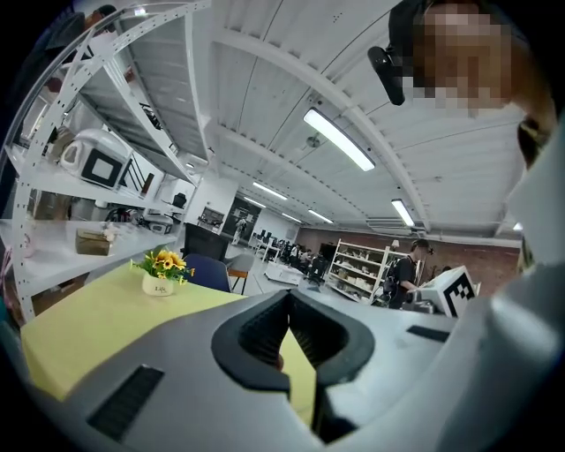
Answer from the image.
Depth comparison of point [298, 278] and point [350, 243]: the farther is point [350, 243].
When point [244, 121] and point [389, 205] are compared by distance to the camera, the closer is point [244, 121].
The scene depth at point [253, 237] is 5.13 meters.
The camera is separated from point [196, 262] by 0.83 meters.
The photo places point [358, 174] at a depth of 2.46 meters.
